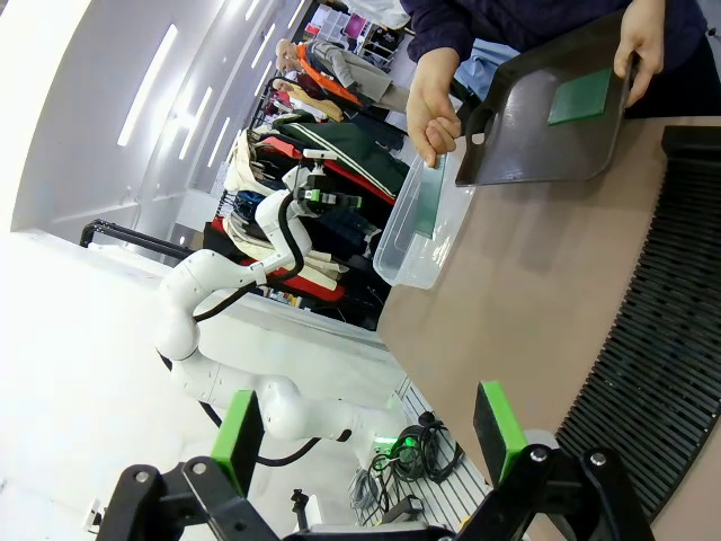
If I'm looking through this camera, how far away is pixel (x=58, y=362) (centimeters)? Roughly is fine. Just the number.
178
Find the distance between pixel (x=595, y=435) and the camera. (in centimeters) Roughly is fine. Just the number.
38
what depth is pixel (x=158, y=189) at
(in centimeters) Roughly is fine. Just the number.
450
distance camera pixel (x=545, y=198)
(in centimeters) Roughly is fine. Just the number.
64
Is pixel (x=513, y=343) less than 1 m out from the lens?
Yep
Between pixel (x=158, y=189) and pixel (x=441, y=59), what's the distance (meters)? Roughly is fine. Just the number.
4.83
